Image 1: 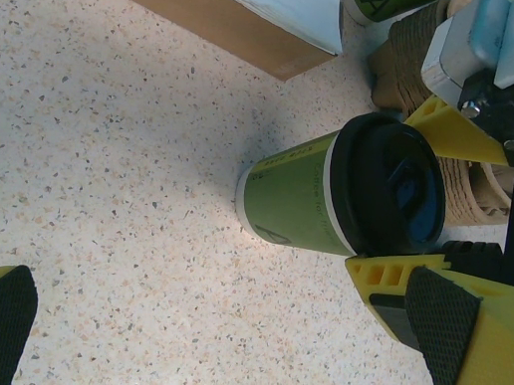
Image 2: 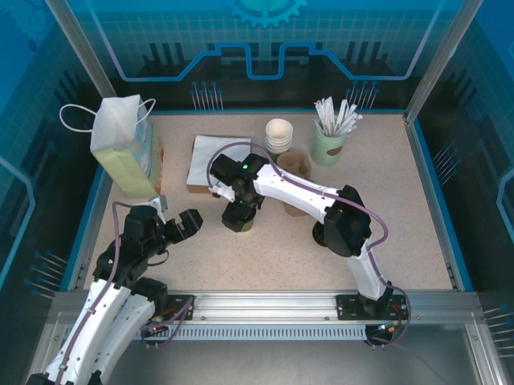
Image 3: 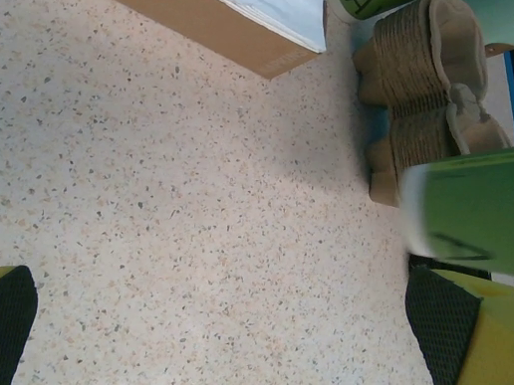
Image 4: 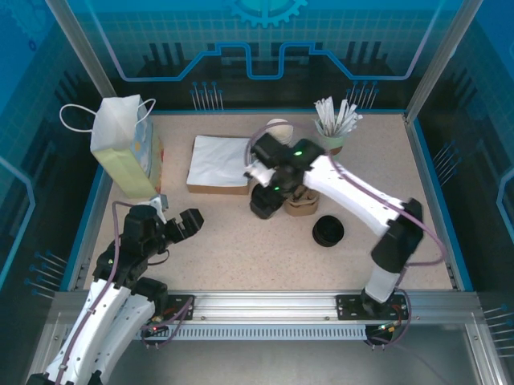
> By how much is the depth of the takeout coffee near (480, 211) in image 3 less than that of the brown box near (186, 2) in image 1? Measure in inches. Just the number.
2.5
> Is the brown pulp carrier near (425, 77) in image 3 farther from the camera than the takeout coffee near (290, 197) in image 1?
Yes
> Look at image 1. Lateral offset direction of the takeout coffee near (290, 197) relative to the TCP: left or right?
right
